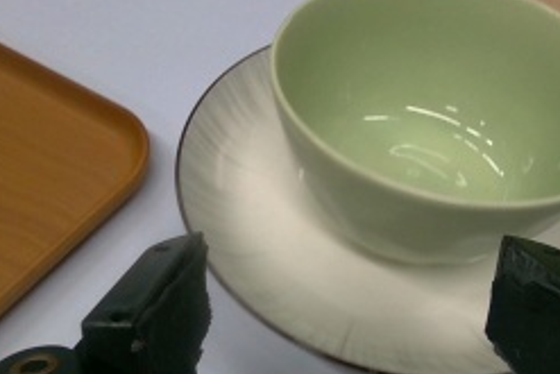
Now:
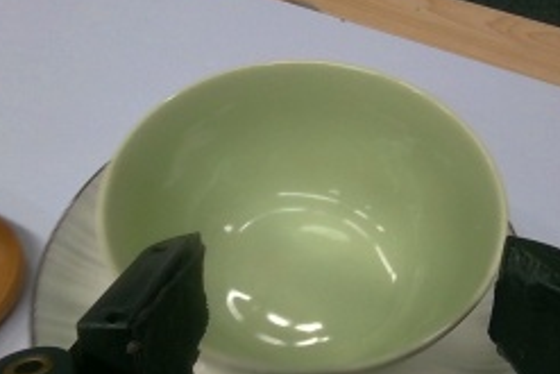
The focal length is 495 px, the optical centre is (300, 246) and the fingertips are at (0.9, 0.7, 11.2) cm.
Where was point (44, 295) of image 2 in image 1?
[186, 167]
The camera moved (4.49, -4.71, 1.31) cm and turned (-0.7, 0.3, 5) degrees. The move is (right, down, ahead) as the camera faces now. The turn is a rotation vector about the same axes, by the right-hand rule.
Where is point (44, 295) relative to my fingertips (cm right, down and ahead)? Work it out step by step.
Same point in image 1: (186, 167)
Lens distortion: small
Without the rotation = (186, 167) rotated by (0.7, -0.3, -5) degrees = (176, 171)
Shift in x = 176 - 44 = 132 px
Pixels from centre = 176 - 300 = -124 px
Depth = (focal length * move right - pixels from centre * move ahead) / shift = (495 * 4.49 - (-124) * 1.31) / 132 = (2222.55 - (-162.44)) / 132 = 2384.99 / 132 = 18.1 cm
Right of the camera = (x - centre x) * depth / focal length = (44 - 300) * 18.1 / 495 = -9.4 cm
Down from the camera = (y - centre y) * depth / focal length = (295 - 246) * 18.1 / 495 = 1.8 cm
Offset = (right, down, depth) - fingertips = (-9.4, 1.8, 18.1) - (0.9, 0.7, 11.2) = (-10.3, 1.1, 6.9) cm
Between the fingers? no
